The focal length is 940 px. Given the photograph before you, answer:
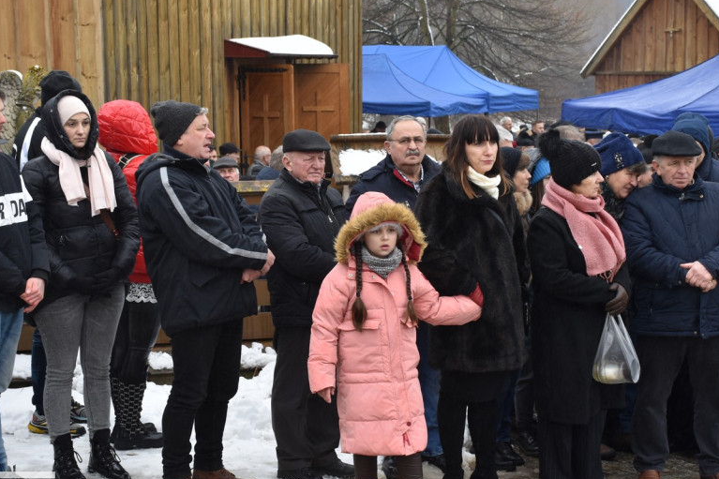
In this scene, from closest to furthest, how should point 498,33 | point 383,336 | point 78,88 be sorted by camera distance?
1. point 383,336
2. point 78,88
3. point 498,33

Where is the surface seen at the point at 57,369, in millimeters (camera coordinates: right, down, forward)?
(-1464, 632, 4532)

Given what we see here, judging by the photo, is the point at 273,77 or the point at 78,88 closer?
the point at 78,88

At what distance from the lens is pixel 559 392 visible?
15.5 feet

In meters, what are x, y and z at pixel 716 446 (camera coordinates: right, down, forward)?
(1.98, 1.15, 5.27)

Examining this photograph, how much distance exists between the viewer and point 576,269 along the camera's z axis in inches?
187

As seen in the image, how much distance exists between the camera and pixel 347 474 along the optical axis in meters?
5.10

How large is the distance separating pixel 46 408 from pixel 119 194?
110cm

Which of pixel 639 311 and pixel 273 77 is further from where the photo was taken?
pixel 273 77

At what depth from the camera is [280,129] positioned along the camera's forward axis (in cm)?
1439

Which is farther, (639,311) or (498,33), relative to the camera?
(498,33)

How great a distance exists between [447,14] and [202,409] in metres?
29.5

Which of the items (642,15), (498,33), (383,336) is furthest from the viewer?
(498,33)

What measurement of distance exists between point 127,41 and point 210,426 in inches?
296

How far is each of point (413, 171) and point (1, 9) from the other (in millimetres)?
6897

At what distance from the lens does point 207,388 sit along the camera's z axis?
467 cm

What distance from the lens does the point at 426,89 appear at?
2267 cm

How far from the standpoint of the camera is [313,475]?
4.94 m

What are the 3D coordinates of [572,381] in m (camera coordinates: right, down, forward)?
(1.06, 0.70, 4.72)

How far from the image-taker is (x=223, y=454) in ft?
17.6

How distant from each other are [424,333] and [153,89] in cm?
743

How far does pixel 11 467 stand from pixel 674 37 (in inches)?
955

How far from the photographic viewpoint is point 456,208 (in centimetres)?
462
